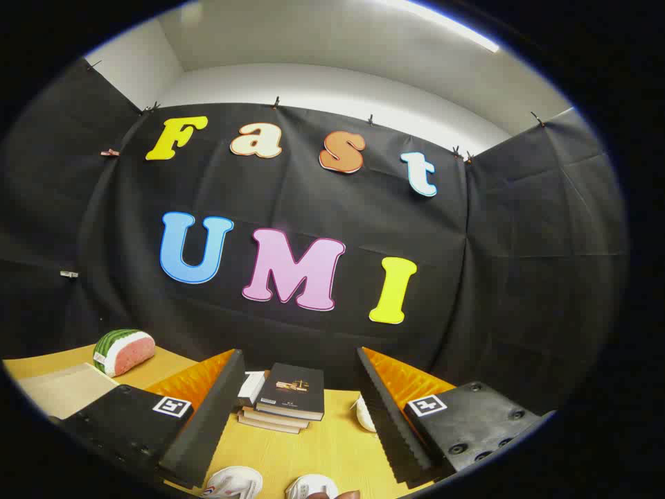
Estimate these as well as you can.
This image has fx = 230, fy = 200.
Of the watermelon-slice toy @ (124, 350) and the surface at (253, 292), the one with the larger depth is the surface at (253, 292).
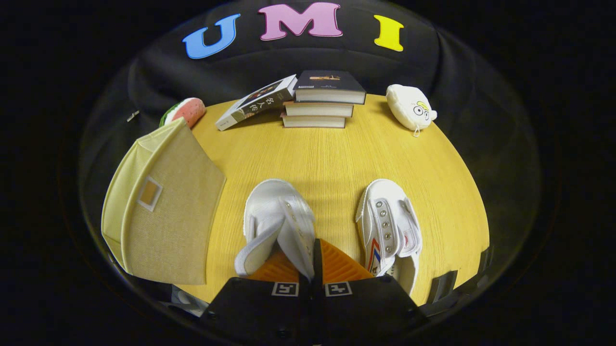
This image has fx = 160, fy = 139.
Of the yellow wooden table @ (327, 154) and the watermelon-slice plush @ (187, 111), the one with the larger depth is the watermelon-slice plush.
